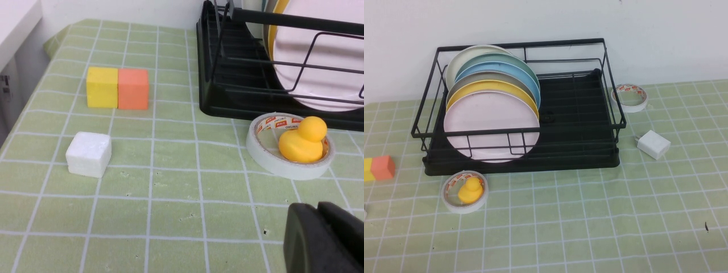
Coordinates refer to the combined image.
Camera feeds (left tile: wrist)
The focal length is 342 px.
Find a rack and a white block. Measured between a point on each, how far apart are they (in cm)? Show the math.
Rack: at (227, 91), depth ≈ 37.9 cm
White block: at (88, 154), depth ≈ 29.1 cm
Offset in the image plane ≈ 14.5 cm
Depth offset = 37.9 - 29.1 = 8.8 cm
Straight-line distance = √(offset in the image plane² + depth offset²) = √(14.5² + 8.8²) = 17.0 cm
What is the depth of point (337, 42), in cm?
38.6
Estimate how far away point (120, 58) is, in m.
0.483
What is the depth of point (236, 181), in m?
0.316
